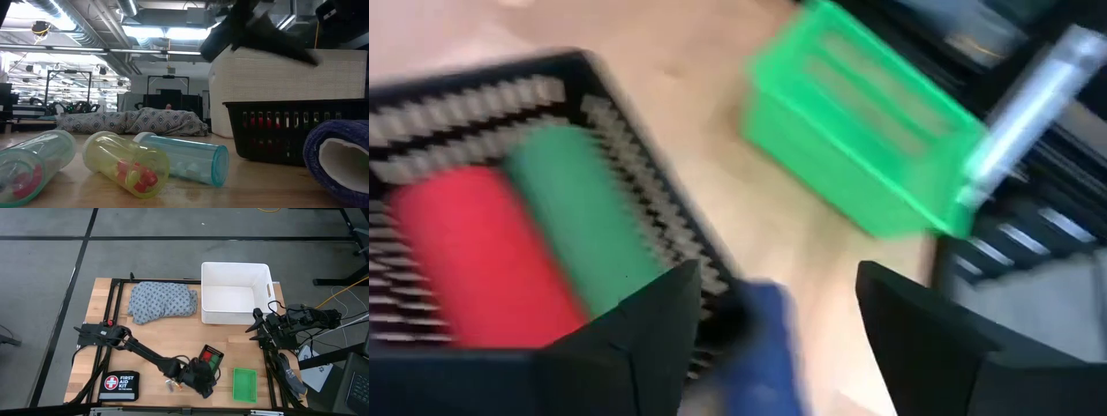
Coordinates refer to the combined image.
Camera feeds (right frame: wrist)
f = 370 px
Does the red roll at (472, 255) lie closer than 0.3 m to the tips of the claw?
yes
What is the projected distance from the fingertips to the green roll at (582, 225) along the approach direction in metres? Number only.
0.06
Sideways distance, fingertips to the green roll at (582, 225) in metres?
left by 0.08
